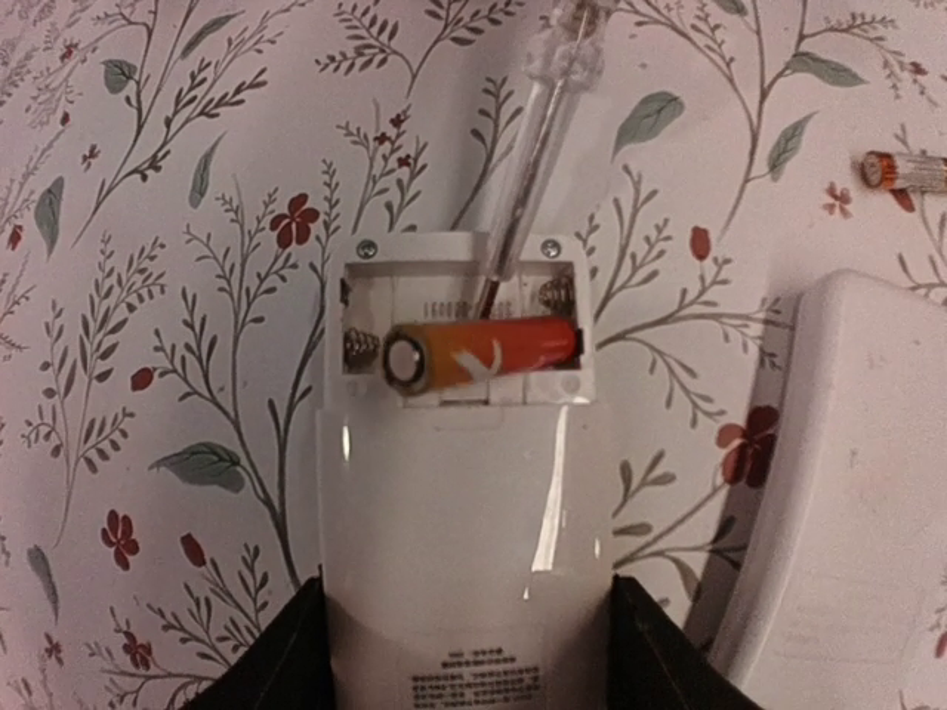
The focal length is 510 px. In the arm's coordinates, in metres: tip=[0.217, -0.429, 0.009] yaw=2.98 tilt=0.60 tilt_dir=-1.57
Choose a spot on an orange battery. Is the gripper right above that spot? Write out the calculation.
Orange battery: at (429, 355)
Spot straight below the gripper: (471, 603)
Error right in the image ~ -0.005 m
Error up in the image ~ 0.049 m
Image right, in the arm's axes = (cos(yaw), sin(yaw)) = (cos(2.98), sin(2.98)) = (-0.987, 0.161)
Image up, in the arm's axes = (-sin(yaw), cos(yaw)) = (-0.161, -0.987)
Move = error right * image right + error up * image up = -0.005 * (-0.987, 0.161) + 0.049 * (-0.161, -0.987) = (-0.003, -0.049) m
New position = tip + move = (0.217, -0.429) + (-0.003, -0.049) = (0.214, -0.478) m
Length of the move = sqrt((-0.003)**2 + (-0.049)**2) = 0.049 m
Lined up (within 0.02 m)? 0.049 >= 0.02, so no
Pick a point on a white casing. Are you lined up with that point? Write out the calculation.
White casing: at (465, 503)
Spot straight below the gripper: (471, 603)
Error right in the image ~ 0.000 m
Error up in the image ~ 0.023 m
Image right, in the arm's axes = (cos(yaw), sin(yaw)) = (cos(2.98), sin(2.98)) = (-0.987, 0.161)
Image up, in the arm's axes = (-sin(yaw), cos(yaw)) = (-0.161, -0.987)
Move = error right * image right + error up * image up = 0.000 * (-0.987, 0.161) + 0.023 * (-0.161, -0.987) = (-0.004, -0.023) m
New position = tip + move = (0.217, -0.429) + (-0.004, -0.023) = (0.213, -0.452) m
Length of the move = sqrt((-0.004)**2 + (-0.023)**2) = 0.023 m
Lined up (within 0.02 m)? 0.023 >= 0.02, so no
